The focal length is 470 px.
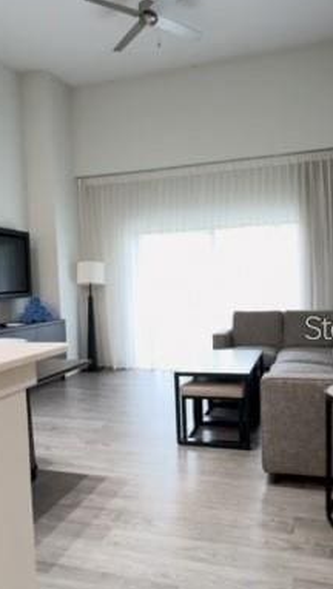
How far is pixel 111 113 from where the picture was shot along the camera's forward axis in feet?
20.9

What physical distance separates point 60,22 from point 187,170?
2102 mm

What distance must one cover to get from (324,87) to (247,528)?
16.5ft

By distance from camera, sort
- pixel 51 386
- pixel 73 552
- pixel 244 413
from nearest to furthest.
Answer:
pixel 73 552
pixel 244 413
pixel 51 386

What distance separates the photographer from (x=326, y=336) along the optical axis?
201 inches

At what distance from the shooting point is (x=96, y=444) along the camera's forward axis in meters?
3.39

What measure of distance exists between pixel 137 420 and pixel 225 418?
0.75 metres

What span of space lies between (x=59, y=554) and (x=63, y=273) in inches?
175

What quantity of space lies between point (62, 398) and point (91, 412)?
0.68 metres

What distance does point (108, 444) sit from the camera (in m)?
3.39

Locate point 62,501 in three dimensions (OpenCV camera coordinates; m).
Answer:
(-0.56, 1.12, 2.49)

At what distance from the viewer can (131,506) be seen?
2.42 metres

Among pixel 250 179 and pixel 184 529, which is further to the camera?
pixel 250 179

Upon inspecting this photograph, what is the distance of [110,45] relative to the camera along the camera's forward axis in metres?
5.37

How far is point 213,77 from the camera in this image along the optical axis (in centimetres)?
594

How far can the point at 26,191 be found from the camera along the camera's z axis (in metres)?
6.06

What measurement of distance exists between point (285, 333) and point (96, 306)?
271cm

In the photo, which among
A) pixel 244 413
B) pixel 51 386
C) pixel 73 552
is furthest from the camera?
pixel 51 386

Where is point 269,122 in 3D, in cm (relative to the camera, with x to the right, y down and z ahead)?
(121, -201, 575)

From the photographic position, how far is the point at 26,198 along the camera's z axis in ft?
19.9

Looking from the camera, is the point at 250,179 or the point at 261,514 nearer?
the point at 261,514

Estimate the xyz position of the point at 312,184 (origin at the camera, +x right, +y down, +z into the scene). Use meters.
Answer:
(1.69, -1.26, 5.60)

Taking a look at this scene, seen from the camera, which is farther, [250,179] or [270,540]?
[250,179]
